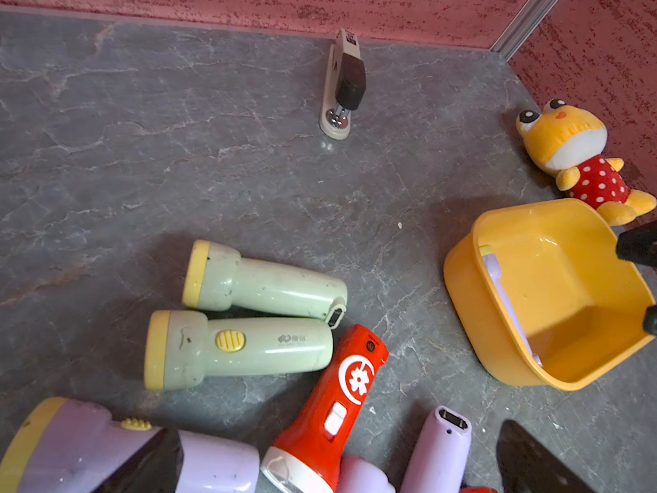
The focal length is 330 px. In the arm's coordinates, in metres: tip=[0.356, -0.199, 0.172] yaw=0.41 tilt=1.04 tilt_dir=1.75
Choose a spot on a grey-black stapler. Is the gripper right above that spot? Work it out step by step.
Grey-black stapler: at (343, 85)
Going straight down, the gripper lands at: (260, 449)
Offset right in the image ≈ 0.043 m
Offset up in the image ≈ 0.306 m
Image right, in the arm's axes = (cos(yaw), sin(yaw)) = (cos(0.41), sin(0.41)) = (0.917, 0.399)
Image up, in the arm's axes = (-sin(yaw), cos(yaw)) = (-0.399, 0.917)
Move = offset right * image right + offset up * image up = 0.043 * (0.917, 0.399) + 0.306 * (-0.399, 0.917) = (-0.083, 0.298) m
Target = tip + move = (0.356, -0.199) + (-0.083, 0.298) = (0.273, 0.099) m
Length of the move = sqrt((-0.083)^2 + 0.298^2) = 0.309 m
Lined up (within 0.02 m)? 0.309 >= 0.02, so no
